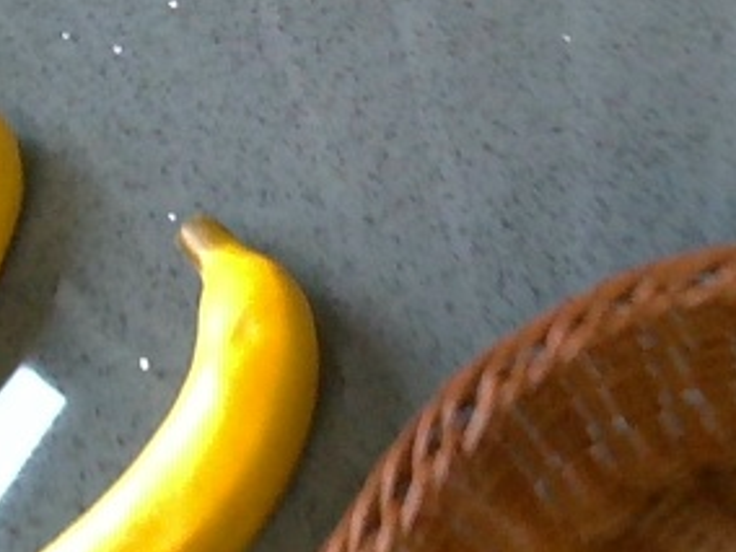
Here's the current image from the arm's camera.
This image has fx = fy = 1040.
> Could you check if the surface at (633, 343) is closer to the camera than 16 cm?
No
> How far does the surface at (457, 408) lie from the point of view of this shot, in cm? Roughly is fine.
26 cm
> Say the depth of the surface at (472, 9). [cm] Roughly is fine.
41 cm
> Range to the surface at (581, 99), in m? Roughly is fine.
0.37 m
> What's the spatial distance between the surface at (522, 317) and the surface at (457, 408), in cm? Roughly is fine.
8 cm
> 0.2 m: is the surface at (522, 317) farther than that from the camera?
Yes
